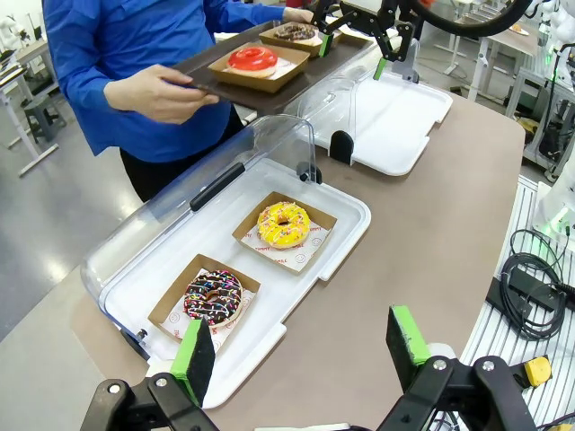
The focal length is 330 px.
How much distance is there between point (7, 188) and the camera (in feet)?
6.866

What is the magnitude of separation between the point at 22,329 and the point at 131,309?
5.046ft

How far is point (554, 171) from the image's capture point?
1770 mm

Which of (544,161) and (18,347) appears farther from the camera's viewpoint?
(544,161)

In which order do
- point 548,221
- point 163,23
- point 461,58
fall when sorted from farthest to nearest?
point 461,58
point 548,221
point 163,23

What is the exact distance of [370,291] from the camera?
1.696 ft

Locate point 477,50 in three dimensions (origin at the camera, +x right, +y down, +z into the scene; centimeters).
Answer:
(246.7, -220.3, 330.6)

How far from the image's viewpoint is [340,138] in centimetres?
68.3

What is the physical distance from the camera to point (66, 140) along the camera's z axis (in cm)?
241.6

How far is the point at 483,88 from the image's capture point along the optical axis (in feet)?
8.055

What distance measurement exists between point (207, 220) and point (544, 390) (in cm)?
80.6

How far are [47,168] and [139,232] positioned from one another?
2.470 metres

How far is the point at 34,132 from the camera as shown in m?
2.433

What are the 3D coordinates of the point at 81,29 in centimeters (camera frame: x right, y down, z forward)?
(-38.2, -35.5, 44.0)

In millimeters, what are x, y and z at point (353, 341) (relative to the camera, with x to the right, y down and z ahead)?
(101, 184, 465)

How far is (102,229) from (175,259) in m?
1.475

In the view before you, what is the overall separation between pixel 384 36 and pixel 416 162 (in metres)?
0.379

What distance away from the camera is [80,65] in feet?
1.577

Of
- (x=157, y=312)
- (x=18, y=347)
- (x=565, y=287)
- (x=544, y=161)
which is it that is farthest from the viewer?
(x=544, y=161)

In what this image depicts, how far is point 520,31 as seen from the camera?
1.615 m

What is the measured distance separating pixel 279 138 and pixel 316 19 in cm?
19.8

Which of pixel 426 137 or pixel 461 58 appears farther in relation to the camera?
pixel 461 58

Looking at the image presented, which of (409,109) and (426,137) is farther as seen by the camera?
(409,109)
